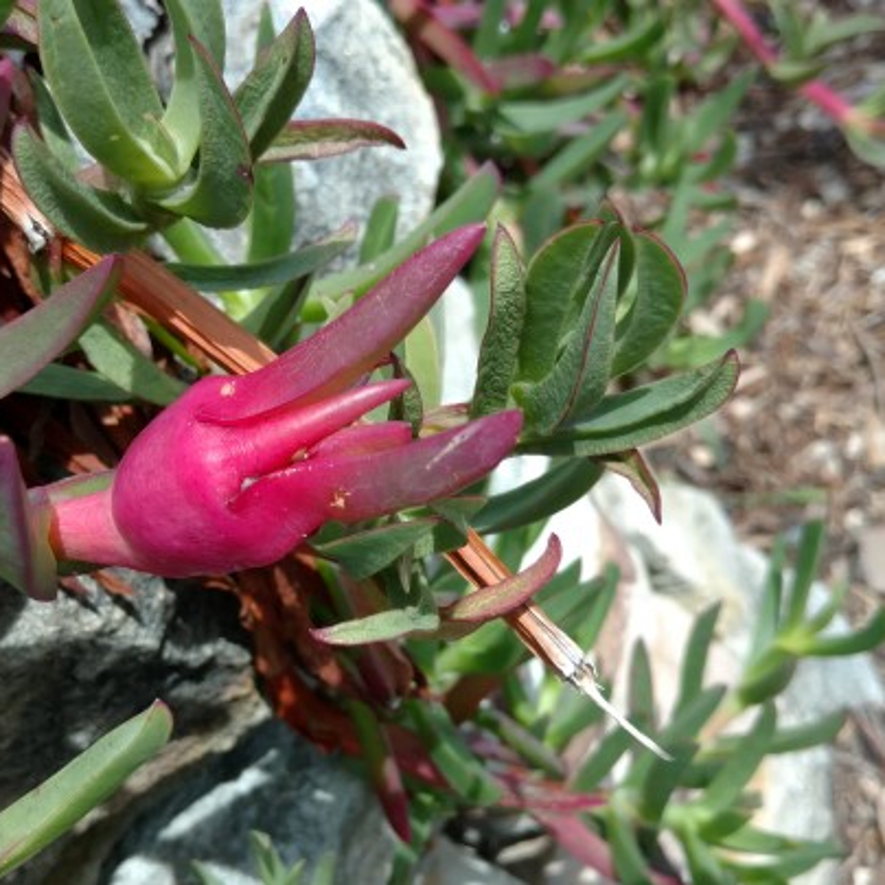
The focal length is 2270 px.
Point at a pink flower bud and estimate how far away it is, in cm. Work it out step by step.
Location: (285, 447)
Endpoints: (66, 557), (478, 242)
Apparent span = sqrt((478 - 66)^2 + (557 - 242)^2) = 519 px
True span ≈ 7.2 cm
Distance = focal length * true span / apparent span = 2270 * 7.2 / 519 = 31.5 cm
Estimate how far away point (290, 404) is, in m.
0.316
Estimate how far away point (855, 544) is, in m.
0.714
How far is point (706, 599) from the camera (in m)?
0.641
